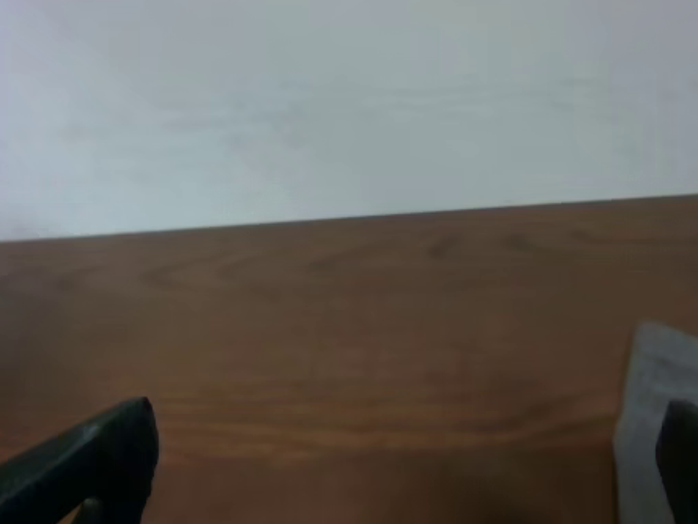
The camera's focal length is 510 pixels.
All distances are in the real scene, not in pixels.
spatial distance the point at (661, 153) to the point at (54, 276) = 75.4 cm
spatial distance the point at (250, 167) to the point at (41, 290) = 28.2 cm
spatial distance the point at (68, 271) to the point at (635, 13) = 71.8 cm
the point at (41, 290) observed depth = 64.0 cm
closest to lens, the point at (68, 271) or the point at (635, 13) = the point at (635, 13)
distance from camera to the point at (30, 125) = 64.8 cm
